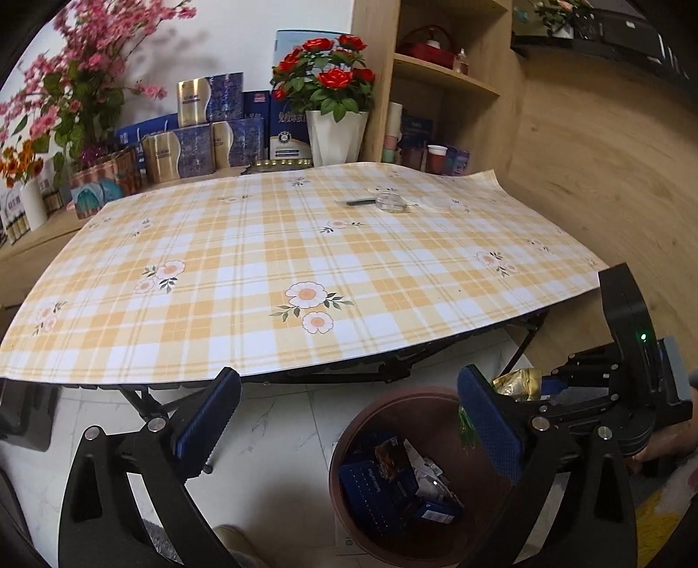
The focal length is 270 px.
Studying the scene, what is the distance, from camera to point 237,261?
29.2 centimetres

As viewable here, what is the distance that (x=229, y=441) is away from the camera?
0.551 m

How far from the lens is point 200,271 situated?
10.75 inches

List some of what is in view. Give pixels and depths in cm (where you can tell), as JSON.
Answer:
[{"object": "bin", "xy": [349, 437], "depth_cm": 29.5}, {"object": "clear wrapper", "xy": [391, 201]}, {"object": "back wall", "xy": [211, 47]}, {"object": "yellow plaid flowered cloth", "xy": [284, 262], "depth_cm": 29.7}]

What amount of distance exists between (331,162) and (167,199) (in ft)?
1.456

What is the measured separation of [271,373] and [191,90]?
33.90 inches

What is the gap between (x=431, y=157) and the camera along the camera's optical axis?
77.4cm

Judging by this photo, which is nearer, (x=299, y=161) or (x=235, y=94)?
(x=235, y=94)

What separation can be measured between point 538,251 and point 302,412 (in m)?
0.666

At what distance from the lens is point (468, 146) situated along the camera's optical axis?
832mm

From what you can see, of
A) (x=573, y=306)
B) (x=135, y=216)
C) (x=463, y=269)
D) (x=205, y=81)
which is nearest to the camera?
(x=463, y=269)

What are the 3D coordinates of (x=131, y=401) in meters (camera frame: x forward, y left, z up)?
(0.254, 0.295, -0.151)

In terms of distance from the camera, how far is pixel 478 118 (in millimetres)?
738

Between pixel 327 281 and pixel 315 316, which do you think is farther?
pixel 327 281

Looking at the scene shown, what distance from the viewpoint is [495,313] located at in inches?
10.28

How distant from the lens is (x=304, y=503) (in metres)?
0.459

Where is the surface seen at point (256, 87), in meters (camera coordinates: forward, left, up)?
(0.727, 0.331, 0.736)

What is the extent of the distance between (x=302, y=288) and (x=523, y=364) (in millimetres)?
919
